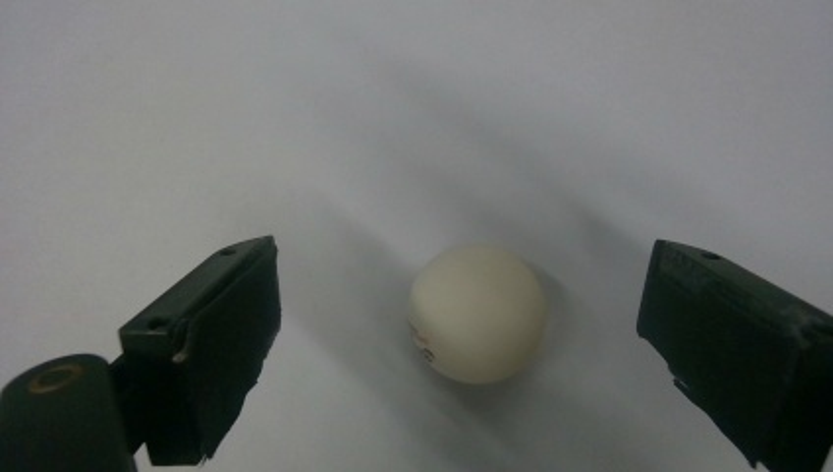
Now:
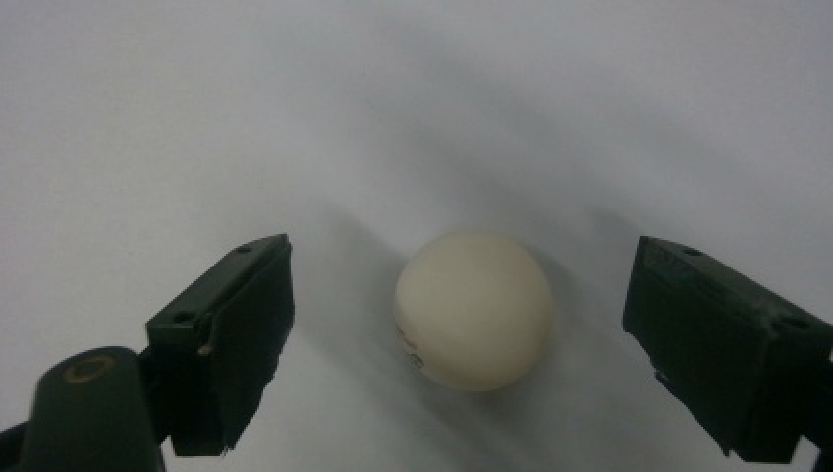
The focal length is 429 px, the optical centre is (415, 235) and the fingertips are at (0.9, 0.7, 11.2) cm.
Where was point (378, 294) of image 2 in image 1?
[387, 296]
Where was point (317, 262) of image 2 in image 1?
[326, 266]
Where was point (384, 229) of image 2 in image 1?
[393, 240]
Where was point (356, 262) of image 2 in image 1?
[367, 269]
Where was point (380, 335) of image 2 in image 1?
[390, 334]
